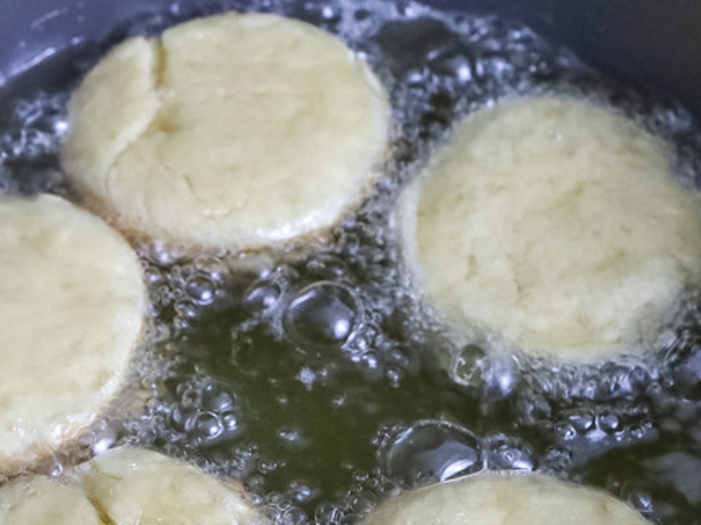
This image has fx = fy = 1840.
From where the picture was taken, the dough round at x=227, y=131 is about 437mm away.
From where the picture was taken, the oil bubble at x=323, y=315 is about 422mm away.
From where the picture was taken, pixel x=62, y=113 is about 459mm away.
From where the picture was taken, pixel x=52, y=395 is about 398mm away.
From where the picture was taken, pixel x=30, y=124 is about 457mm away.
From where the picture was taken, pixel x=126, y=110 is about 440mm away.
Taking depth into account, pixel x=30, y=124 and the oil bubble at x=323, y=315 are 94mm apart.
